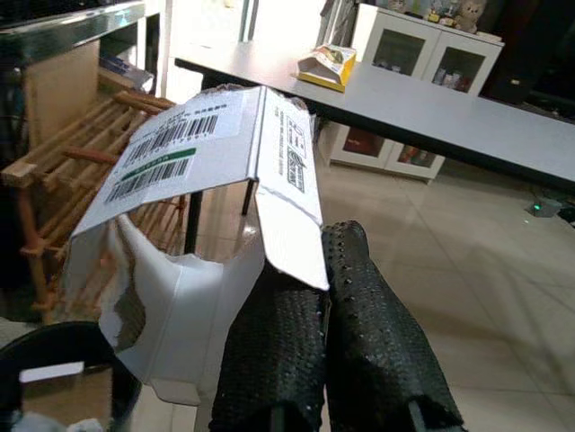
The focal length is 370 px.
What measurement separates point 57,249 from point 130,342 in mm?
762

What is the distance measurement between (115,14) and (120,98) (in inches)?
9.46

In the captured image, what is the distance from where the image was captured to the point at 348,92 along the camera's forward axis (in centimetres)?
71.3

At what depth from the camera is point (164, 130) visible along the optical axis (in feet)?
0.36

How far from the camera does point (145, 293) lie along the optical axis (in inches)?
4.98

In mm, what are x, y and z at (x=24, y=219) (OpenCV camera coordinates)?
(-482, 18, 667)

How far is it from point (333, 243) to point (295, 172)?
2.2cm

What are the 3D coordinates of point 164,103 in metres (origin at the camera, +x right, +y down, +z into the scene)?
(-0.328, -0.287, 0.980)

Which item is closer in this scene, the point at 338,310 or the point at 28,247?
the point at 338,310

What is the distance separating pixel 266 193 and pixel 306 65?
2.242ft

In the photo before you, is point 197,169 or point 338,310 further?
point 197,169

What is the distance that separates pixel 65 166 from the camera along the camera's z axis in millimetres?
668

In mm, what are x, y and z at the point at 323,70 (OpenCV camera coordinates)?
(72, -266, 695)

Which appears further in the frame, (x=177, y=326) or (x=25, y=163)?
(x=25, y=163)

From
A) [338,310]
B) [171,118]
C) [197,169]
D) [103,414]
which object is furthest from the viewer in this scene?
[103,414]

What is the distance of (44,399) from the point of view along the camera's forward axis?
2.008ft

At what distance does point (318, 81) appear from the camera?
69.0cm

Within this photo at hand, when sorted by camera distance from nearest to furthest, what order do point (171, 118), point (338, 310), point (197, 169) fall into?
point (338, 310) < point (197, 169) < point (171, 118)

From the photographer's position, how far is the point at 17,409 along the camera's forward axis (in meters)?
0.60

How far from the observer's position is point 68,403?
618 millimetres

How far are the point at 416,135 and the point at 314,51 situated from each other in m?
0.27

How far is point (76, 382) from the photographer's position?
0.63 m

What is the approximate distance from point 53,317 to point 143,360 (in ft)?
3.00
